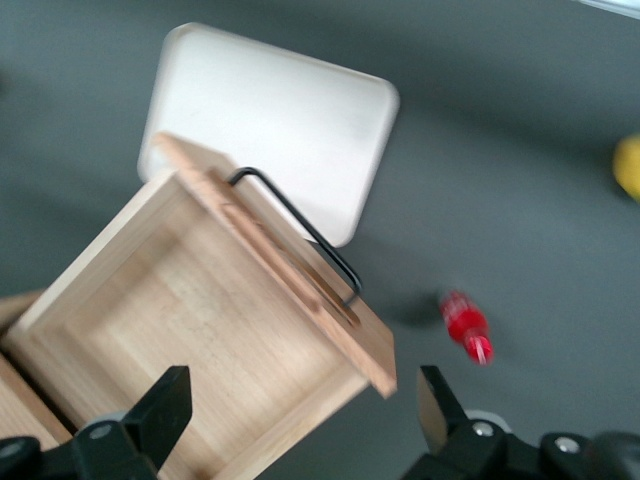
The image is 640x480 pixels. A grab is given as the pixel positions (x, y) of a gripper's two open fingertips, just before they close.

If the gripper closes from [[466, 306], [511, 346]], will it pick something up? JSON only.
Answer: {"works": false, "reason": "slips"}

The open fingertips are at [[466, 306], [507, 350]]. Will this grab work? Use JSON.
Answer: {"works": false, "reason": "slips"}

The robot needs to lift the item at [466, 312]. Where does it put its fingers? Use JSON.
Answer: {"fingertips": [[452, 346], [491, 326]]}

